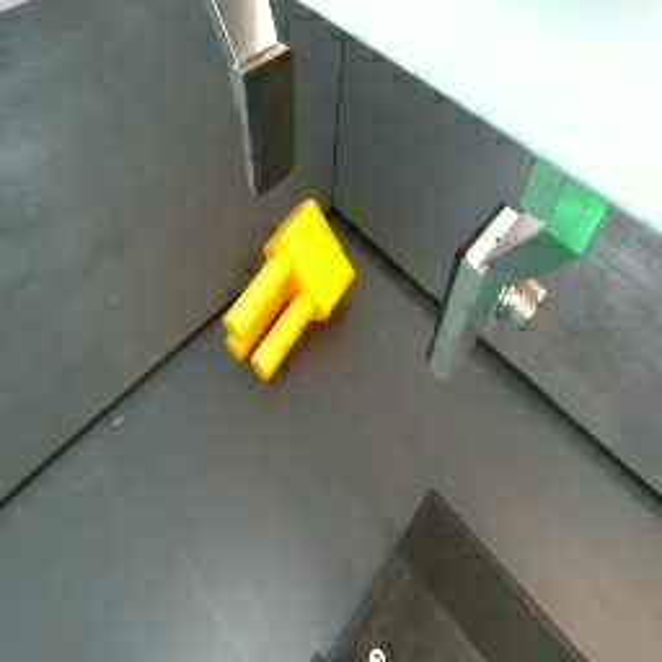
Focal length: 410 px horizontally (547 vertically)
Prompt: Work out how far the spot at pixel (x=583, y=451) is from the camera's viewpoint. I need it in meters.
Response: Around 0.30 m

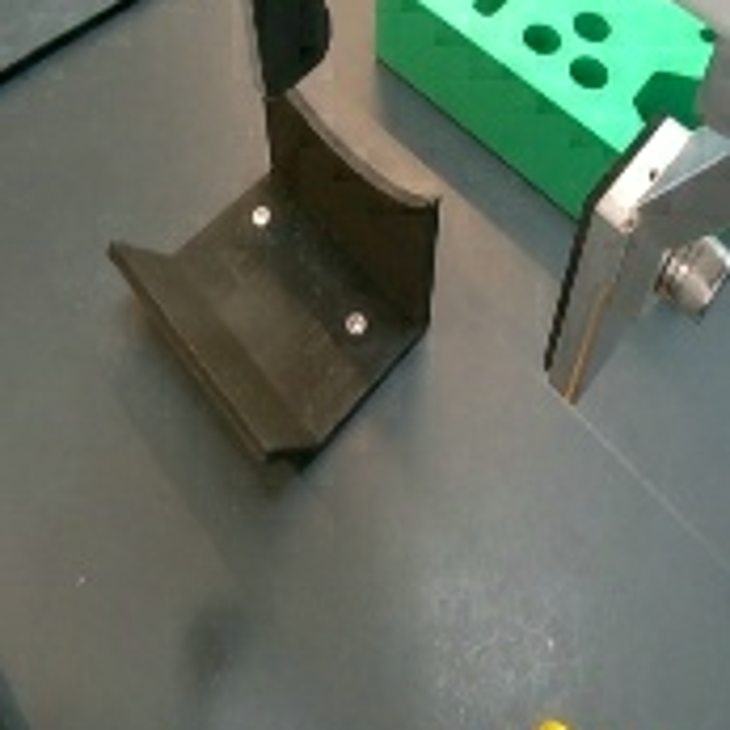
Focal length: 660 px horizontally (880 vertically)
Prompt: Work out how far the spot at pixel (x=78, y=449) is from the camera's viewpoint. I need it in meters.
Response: Around 0.32 m

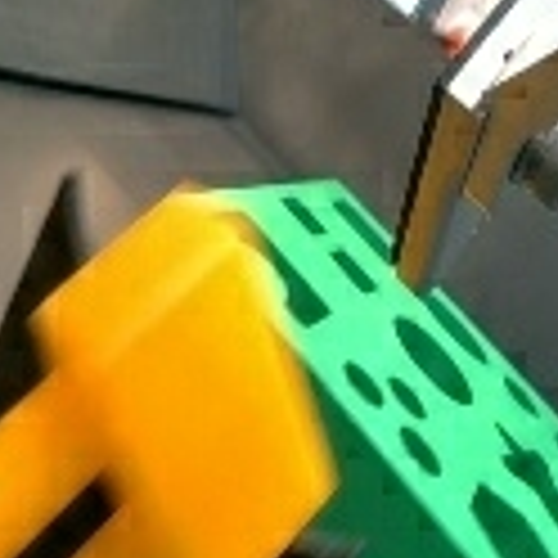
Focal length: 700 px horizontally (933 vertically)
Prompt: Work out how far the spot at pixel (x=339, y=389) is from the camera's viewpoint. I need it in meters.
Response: Around 0.30 m

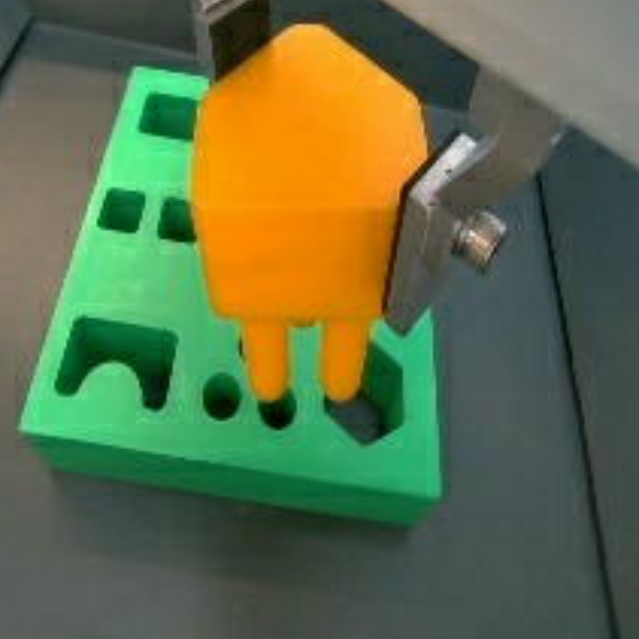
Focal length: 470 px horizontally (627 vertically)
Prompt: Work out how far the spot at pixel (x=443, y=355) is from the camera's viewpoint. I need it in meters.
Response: Around 0.36 m

